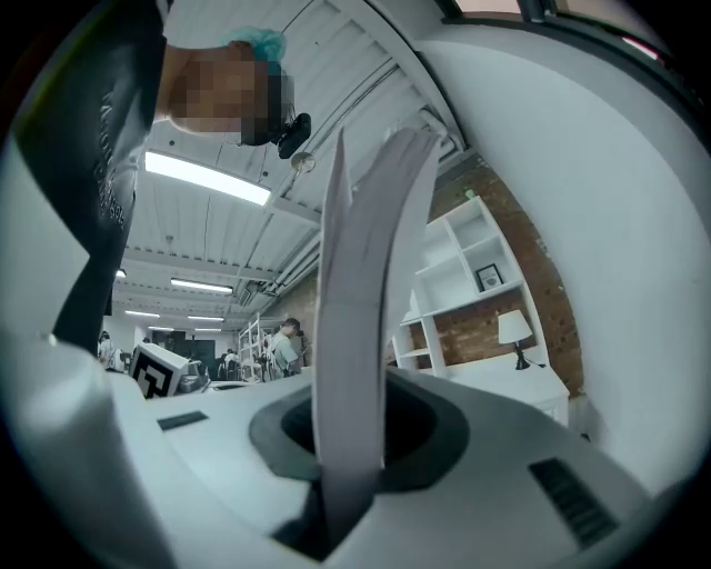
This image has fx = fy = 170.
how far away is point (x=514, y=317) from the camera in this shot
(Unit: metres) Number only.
0.79
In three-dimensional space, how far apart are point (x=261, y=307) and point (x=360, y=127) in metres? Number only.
4.51
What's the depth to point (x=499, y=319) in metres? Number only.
0.90
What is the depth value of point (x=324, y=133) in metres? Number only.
1.23
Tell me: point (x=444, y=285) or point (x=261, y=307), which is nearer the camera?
point (x=444, y=285)
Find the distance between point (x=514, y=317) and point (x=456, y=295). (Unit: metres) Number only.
0.48
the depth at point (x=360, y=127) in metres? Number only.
1.22
